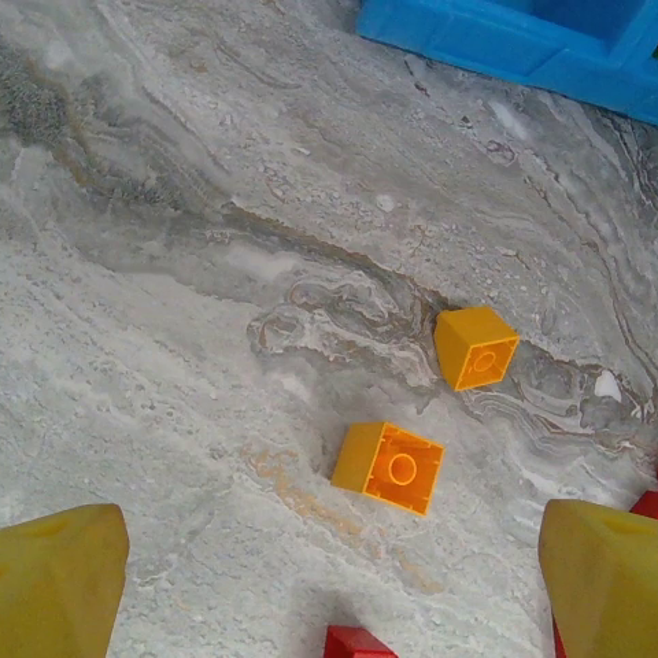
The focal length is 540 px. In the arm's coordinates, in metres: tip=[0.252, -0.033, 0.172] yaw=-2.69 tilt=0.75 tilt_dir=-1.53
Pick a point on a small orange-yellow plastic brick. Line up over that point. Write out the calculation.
Small orange-yellow plastic brick: at (388, 465)
Going straight down, the gripper lands at: (205, 485)
Offset right in the image ≈ 0.071 m
Offset up in the image ≈ 0.010 m
Image right, in the arm's axes = (cos(yaw), sin(yaw)) = (cos(-2.69), sin(-2.69)) = (-0.900, -0.436)
Image up, in the arm's axes = (-sin(yaw), cos(yaw)) = (0.436, -0.900)
Move = offset right × image right + offset up × image up = 0.071 × (-0.900, -0.436) + 0.010 × (0.436, -0.900) = (-0.060, -0.040) m
Goal = tip + move = (0.252, -0.033) + (-0.060, -0.040) = (0.192, -0.073) m
Length of the move = √((-0.060)² + (-0.040)²) = 0.072 m
Lined up before moving (within 0.02 m)? 0.072 ≥ 0.02, so no
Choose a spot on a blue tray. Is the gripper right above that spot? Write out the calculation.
Blue tray: at (580, 48)
Going straight down, the gripper lands at: (205, 485)
Offset right in the image ≈ 0.186 m
Offset up in the image ≈ 0.232 m
Image right, in the arm's axes = (cos(yaw), sin(yaw)) = (cos(-2.69), sin(-2.69)) = (-0.900, -0.436)
Image up, in the arm's axes = (-sin(yaw), cos(yaw)) = (0.436, -0.900)
Move = offset right × image right + offset up × image up = 0.186 × (-0.900, -0.436) + 0.232 × (0.436, -0.900) = (-0.066, -0.290) m
Goal = tip + move = (0.252, -0.033) + (-0.066, -0.290) = (0.186, -0.323) m
Length of the move = √((-0.066)² + (-0.290)²) = 0.297 m
Lined up (within 0.02 m)? 0.297 ≥ 0.02, so no
